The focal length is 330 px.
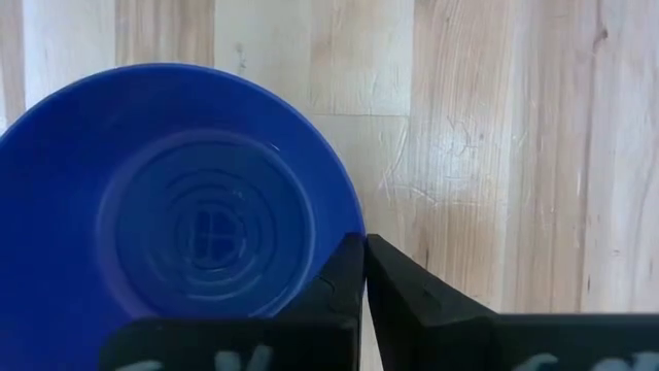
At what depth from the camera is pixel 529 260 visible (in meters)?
0.14

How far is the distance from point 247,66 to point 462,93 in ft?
0.31

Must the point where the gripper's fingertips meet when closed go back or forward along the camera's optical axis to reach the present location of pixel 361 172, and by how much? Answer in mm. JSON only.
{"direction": "forward", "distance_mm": 37}

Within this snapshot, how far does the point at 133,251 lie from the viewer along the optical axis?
0.14 meters

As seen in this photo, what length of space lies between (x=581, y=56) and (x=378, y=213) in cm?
10.7

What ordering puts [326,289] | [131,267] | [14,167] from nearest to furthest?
[326,289] < [14,167] < [131,267]

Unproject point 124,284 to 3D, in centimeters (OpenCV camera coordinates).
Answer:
(-8.5, 4.0, 13.5)

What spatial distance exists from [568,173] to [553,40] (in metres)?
0.06

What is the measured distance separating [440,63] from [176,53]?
0.12 meters

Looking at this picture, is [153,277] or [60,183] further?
[153,277]

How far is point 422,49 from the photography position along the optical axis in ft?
0.47

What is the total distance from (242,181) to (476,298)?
112 mm

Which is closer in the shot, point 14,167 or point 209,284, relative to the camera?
point 14,167

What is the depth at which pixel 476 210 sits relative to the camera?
14.4cm

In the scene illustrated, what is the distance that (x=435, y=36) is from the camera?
14.1 cm

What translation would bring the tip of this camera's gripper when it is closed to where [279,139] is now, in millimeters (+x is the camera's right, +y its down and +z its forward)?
(-31, -37, 20)

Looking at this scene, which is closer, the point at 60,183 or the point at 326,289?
the point at 326,289

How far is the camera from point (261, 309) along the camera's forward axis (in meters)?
0.14

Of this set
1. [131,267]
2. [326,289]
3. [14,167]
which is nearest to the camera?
[326,289]

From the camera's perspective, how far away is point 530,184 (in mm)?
142

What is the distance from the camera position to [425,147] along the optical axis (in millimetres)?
144

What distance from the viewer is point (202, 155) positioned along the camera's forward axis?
0.13 m

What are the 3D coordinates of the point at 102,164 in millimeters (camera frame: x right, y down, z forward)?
(-85, -9, 123)

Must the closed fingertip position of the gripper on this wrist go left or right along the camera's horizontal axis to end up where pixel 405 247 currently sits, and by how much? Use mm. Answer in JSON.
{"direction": "right", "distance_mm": 22}

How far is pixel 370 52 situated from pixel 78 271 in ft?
0.47

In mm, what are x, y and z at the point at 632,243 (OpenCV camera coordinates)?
(128, 24, 141)

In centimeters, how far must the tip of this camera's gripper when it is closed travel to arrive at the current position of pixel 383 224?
3.9
